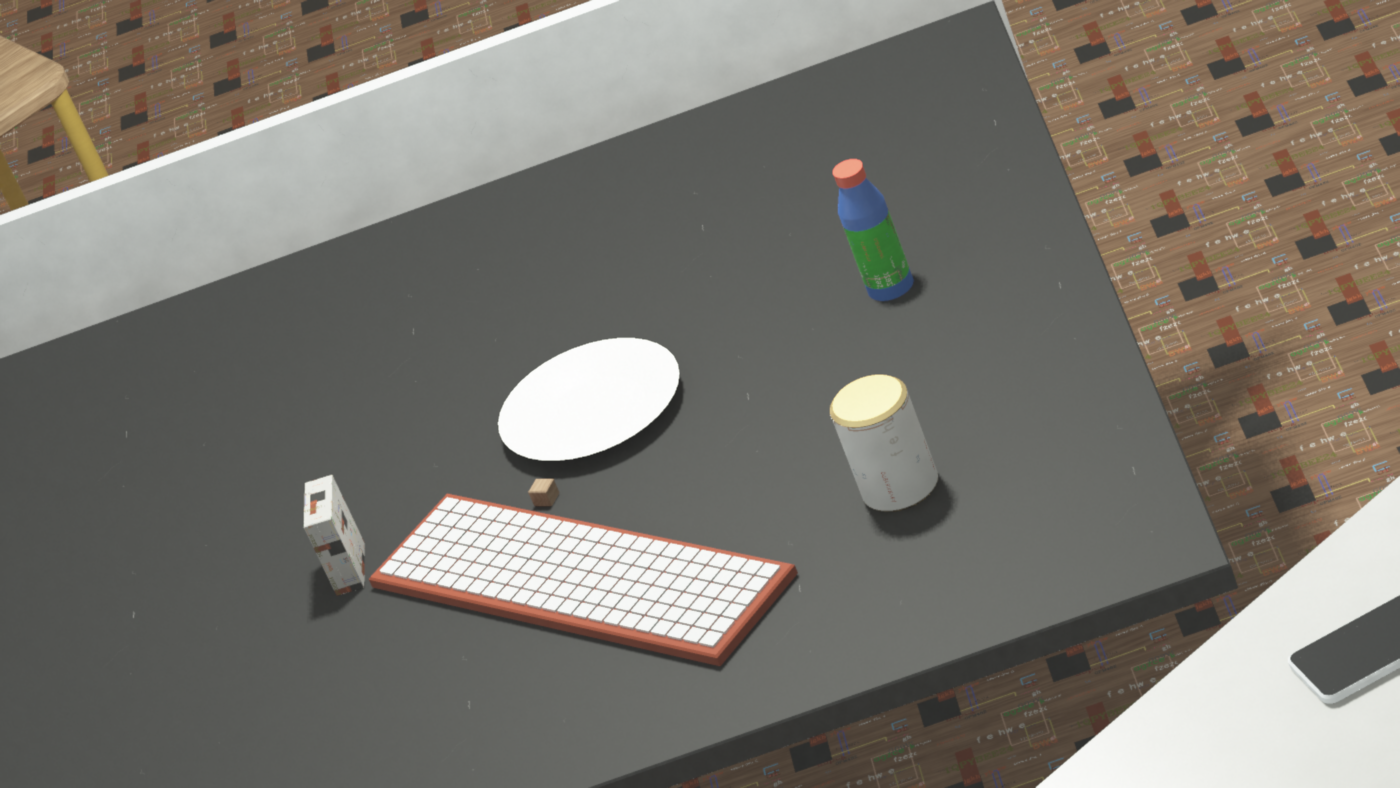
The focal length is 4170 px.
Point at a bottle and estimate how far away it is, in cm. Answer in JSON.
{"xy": [871, 233], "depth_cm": 409.0}
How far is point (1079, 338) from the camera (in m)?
3.983
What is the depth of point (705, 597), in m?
3.827
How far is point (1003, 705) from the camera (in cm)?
481.8
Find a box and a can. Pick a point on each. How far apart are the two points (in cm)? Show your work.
Box: pixel (334, 535), depth ≈ 399.8 cm
Can: pixel (884, 443), depth ≈ 381.0 cm
Gap across the image ≈ 52.7 cm
Depth gap = 399.8 - 381.0 = 18.8 cm
Total distance = sqrt(gap across the image^2 + depth gap^2) = sqrt(52.7^2 + 18.8^2) = 56.0 cm
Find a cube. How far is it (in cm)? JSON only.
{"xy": [544, 492], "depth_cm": 403.2}
